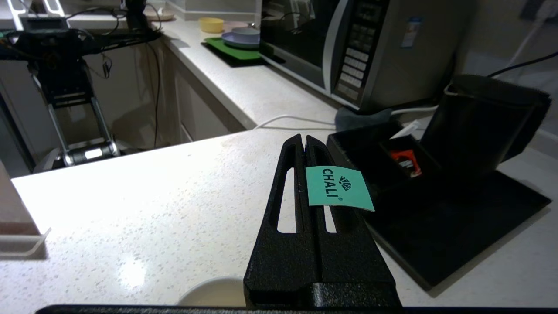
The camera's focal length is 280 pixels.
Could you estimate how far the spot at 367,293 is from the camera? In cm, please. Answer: The depth is 6.3 cm.
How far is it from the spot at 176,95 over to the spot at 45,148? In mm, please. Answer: It comes to 629 mm.
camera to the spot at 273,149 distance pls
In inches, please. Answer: About 21.8 in.
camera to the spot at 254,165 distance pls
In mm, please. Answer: Close to 506 mm.
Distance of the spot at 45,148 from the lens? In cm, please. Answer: 125.2 cm from the camera.
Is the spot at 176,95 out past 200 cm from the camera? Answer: No.
